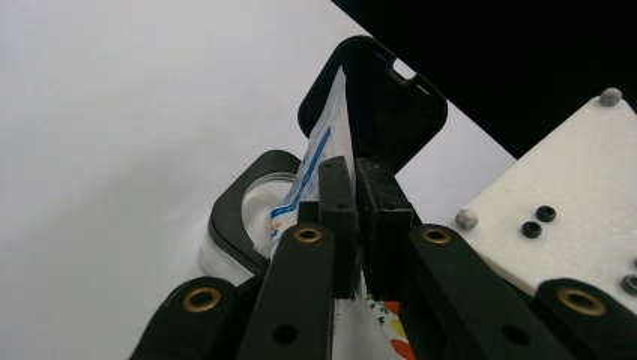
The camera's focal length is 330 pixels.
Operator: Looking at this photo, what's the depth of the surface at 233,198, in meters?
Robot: 0.179
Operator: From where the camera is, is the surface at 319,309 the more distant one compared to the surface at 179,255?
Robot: No
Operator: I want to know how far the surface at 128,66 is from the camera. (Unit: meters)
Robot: 0.292
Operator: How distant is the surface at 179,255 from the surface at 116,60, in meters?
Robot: 0.190
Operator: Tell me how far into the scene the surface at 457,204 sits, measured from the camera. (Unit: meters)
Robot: 0.374
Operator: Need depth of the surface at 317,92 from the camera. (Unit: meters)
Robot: 0.191
